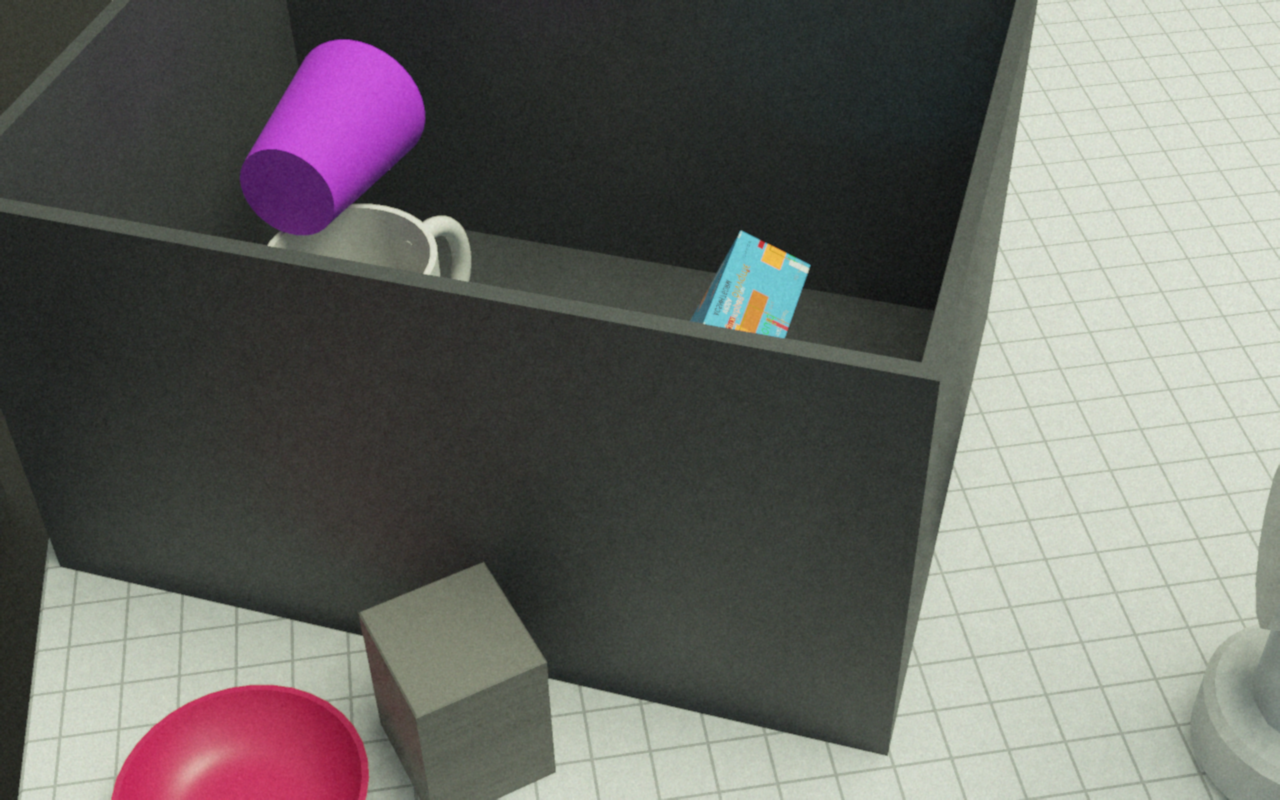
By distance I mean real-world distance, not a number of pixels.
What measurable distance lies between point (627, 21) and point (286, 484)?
1.004ft

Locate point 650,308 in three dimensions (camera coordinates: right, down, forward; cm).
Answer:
(0.6, -5.0, 95.9)

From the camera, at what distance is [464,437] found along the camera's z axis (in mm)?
686

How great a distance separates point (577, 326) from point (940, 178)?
332mm

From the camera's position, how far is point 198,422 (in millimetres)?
728

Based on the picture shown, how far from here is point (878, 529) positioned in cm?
65.4

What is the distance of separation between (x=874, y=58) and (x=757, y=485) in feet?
0.960

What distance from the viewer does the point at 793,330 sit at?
94.4cm

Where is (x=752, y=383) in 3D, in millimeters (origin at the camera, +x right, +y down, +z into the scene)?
(40, -6, 622)

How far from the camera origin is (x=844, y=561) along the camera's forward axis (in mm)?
672

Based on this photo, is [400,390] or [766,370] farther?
[400,390]

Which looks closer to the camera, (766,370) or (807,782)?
(766,370)

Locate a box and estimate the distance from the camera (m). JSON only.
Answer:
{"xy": [460, 689], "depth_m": 0.681}

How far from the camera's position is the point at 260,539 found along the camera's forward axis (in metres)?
0.771

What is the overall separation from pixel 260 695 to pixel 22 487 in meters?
1.224

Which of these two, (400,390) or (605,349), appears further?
(400,390)

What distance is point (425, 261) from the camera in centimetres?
86.8

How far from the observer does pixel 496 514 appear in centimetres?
71.3
